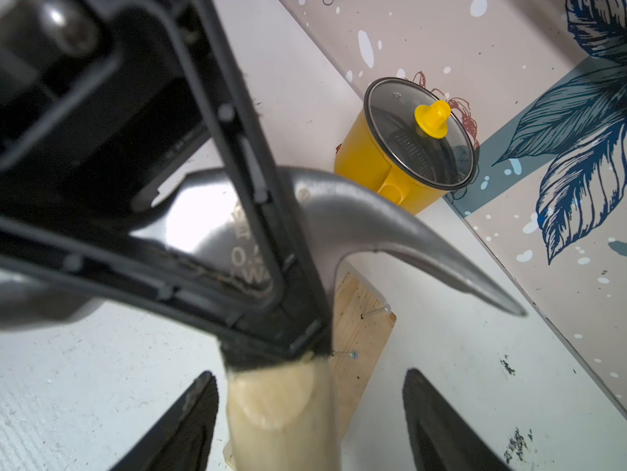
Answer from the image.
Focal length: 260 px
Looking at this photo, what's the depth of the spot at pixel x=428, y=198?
Somewhere near 0.337 m.
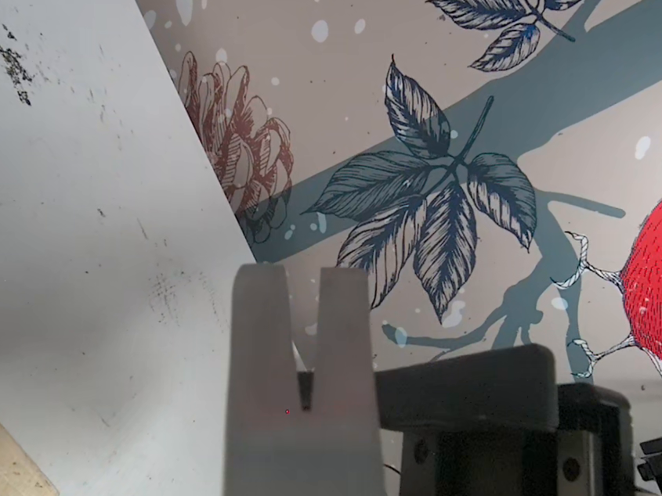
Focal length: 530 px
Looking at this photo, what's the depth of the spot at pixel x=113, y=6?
Somewhere near 0.625 m.
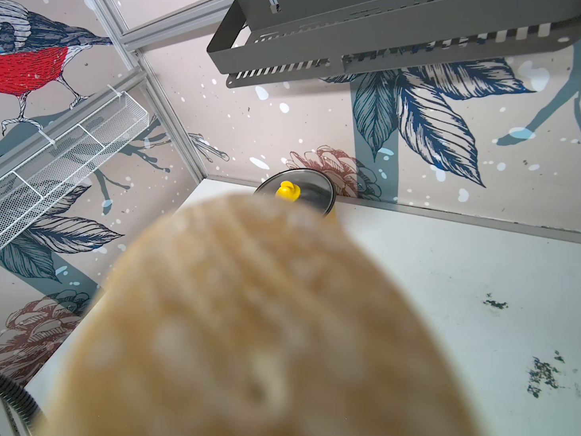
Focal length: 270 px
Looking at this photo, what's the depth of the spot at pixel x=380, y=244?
Somewhere near 0.565 m.
